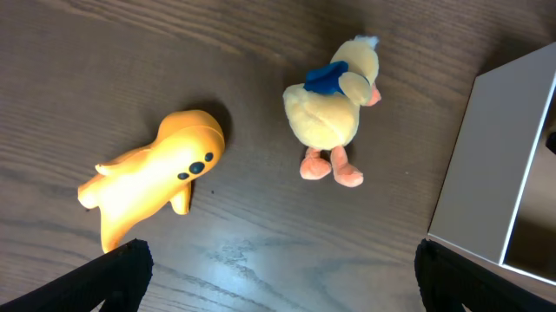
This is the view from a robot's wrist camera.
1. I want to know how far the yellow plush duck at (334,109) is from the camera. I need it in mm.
250 mm
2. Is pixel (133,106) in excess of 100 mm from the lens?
Yes
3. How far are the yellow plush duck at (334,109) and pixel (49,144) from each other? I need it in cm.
30.7 cm
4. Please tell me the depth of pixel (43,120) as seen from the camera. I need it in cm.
30.5 cm
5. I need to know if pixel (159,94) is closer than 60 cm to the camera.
Yes
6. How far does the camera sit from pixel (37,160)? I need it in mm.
304 mm
